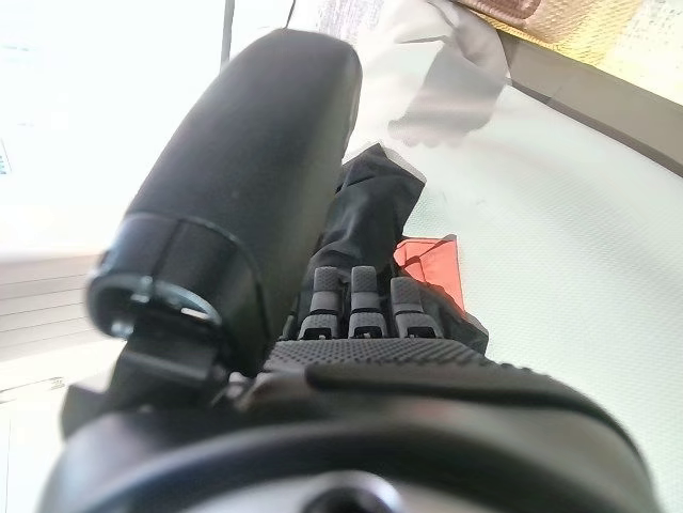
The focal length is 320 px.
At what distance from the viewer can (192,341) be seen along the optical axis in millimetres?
49

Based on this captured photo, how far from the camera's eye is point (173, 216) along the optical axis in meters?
0.046

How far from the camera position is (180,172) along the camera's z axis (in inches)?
1.93
